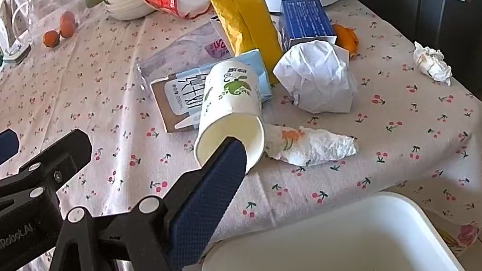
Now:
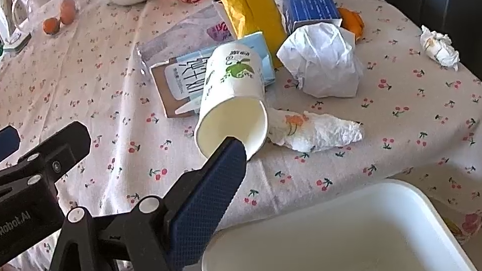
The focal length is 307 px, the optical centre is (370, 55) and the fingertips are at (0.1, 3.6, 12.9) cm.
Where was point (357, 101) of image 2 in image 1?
[351, 116]
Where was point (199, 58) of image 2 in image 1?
[197, 75]
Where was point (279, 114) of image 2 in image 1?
[275, 129]
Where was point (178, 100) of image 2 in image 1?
[178, 115]
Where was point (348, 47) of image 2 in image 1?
[342, 64]
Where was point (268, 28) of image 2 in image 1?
[264, 45]
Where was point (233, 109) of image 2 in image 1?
[231, 125]
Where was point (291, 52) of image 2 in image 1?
[286, 69]
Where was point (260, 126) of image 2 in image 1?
[258, 141]
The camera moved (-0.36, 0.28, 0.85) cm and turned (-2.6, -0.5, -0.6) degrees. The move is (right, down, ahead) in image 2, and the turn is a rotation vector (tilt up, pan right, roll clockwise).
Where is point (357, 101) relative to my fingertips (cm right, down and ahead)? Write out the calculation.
Match in image 1: (351, 116)
Lens distortion: small
Without the rotation = (351, 116) rotated by (2.6, 0.5, 0.6) degrees = (353, 101)
Disparity in x = 353 - 357 = -4 px, too small to triangulate
Estimated depth ~ 30.2 cm
Right of the camera = (x - centre x) * depth / focal length = (357 - 370) * 30.2 / 307 = -1.3 cm
Down from the camera = (y - centre y) * depth / focal length = (101 - 55) * 30.2 / 307 = 4.5 cm
From the fingertips = (right, down, depth) - fingertips = (-1.3, 4.5, 30.2) - (0.1, 3.6, 12.9) = (-1.4, 0.9, 17.3) cm
If I closed now, would that point be between the fingertips? no
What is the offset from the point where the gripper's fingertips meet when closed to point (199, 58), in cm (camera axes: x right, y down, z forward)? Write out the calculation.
Match in image 1: (197, 75)
Lens distortion: too large to triangulate
Estimated depth ~ 25.5 cm
Right of the camera ~ -16.0 cm
Down from the camera ~ 0.4 cm
From the fingertips = (right, down, depth) - fingertips = (-16.0, 0.4, 25.5) - (0.1, 3.6, 12.9) = (-16.1, -3.2, 12.6) cm
If I closed now, would that point be between the fingertips? no
